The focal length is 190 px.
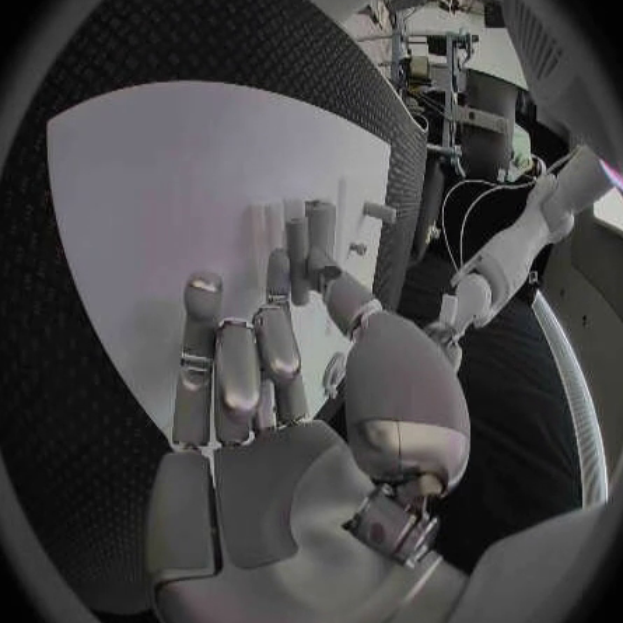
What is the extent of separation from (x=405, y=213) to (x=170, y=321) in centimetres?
53.7

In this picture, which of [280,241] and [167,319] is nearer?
[167,319]

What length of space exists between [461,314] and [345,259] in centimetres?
28.6

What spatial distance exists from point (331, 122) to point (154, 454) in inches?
11.38

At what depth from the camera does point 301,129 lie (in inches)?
4.97

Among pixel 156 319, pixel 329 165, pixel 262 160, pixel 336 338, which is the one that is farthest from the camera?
pixel 336 338

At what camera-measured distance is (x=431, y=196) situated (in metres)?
1.093

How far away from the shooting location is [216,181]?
0.310 ft

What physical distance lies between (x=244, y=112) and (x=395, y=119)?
31.0cm

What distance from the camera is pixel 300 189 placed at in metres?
0.147

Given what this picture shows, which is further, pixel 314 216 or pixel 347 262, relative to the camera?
pixel 347 262

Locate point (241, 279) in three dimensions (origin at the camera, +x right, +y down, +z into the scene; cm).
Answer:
(-5.2, -1.9, 13.3)

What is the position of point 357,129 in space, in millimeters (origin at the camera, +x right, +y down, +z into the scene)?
(55, -172, 179)

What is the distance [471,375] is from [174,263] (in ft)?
5.169

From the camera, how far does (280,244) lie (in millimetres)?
142

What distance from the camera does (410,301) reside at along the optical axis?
63.87 inches

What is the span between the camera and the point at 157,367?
0.315 feet

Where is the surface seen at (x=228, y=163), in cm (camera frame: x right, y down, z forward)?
(-5.1, -7.4, 9.6)

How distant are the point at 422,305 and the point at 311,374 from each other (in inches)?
65.57

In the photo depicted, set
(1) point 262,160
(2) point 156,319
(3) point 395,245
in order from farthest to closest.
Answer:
(3) point 395,245, (1) point 262,160, (2) point 156,319

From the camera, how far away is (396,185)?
33.7 centimetres

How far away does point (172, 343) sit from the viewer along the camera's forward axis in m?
0.102
